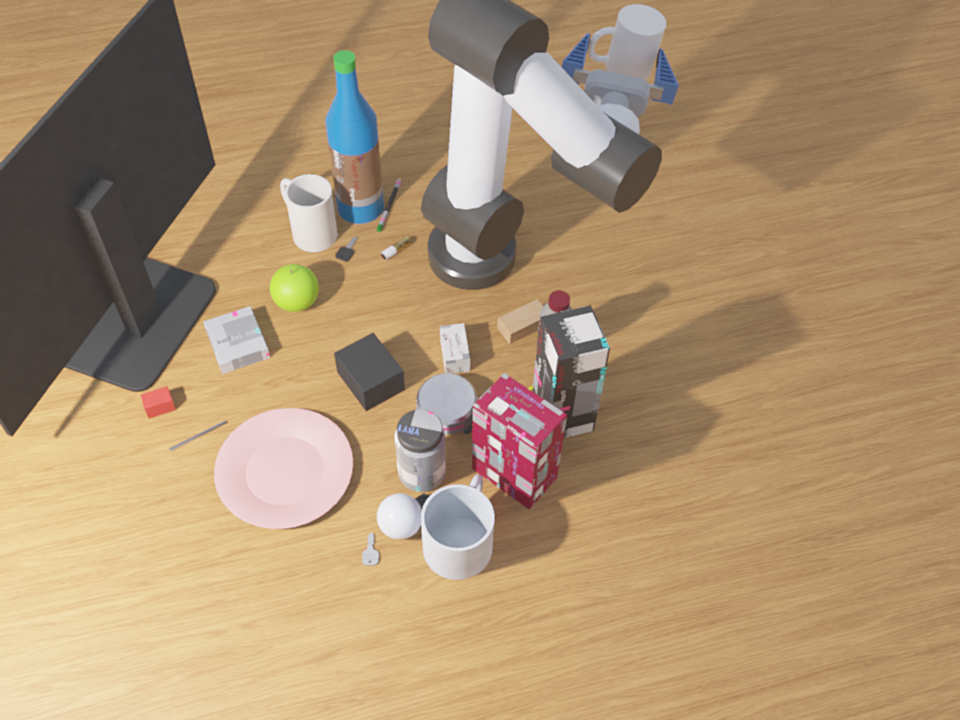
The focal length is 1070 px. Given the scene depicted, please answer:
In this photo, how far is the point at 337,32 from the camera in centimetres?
199.2

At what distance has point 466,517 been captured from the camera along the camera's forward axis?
141.9 cm

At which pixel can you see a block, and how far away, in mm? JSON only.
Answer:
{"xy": [157, 402], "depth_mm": 1488}

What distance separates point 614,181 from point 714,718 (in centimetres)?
69.0

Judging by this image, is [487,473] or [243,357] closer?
[487,473]

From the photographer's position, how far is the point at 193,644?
4.332ft

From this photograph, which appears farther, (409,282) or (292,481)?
(409,282)

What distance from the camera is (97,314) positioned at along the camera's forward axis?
4.886 ft

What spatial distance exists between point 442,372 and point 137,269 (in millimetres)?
452

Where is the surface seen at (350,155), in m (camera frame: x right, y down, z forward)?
(-0.193, -0.304, 1.598)

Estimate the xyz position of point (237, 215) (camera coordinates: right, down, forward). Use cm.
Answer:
(-39.0, -23.2, 172.7)

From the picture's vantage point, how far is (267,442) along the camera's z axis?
4.861 ft

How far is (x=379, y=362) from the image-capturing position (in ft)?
4.936

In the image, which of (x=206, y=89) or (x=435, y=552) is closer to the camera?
(x=435, y=552)

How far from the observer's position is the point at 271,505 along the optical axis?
4.676 feet

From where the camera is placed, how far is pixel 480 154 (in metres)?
1.461

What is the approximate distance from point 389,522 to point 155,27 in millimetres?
715

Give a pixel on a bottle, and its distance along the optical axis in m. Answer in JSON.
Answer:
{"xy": [354, 147], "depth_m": 1.585}

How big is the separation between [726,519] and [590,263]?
0.468 m
